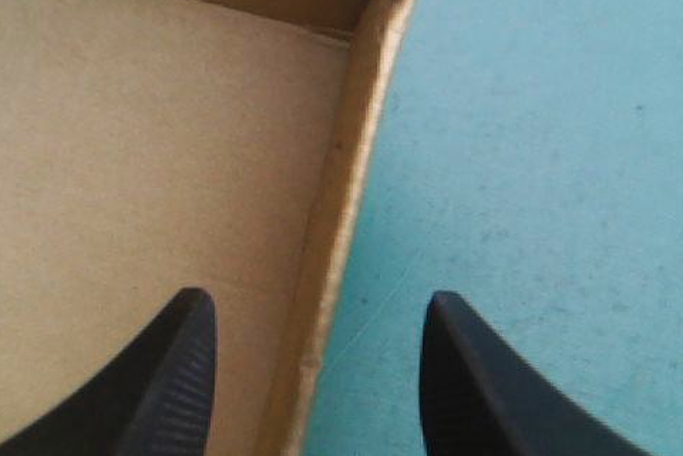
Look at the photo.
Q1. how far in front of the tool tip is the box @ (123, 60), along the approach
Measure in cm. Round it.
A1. ~14 centimeters

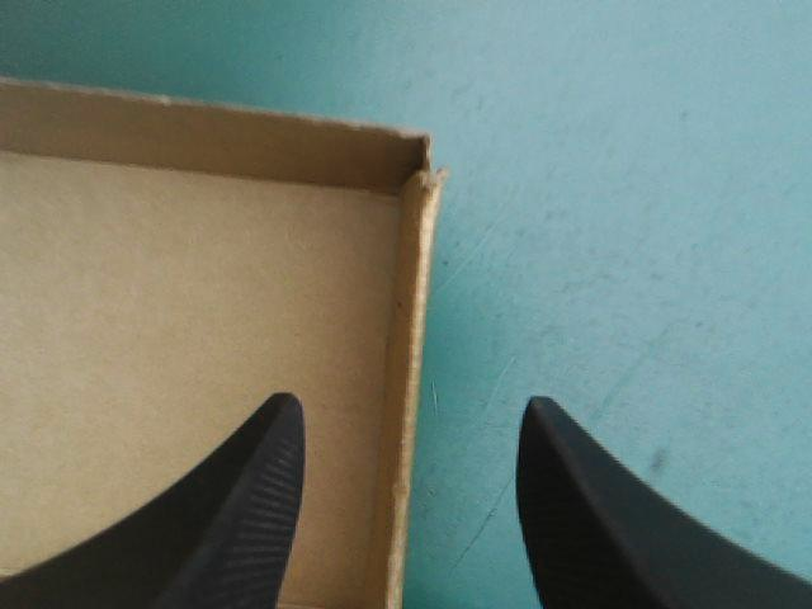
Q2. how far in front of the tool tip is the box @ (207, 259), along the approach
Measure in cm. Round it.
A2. ~14 centimeters

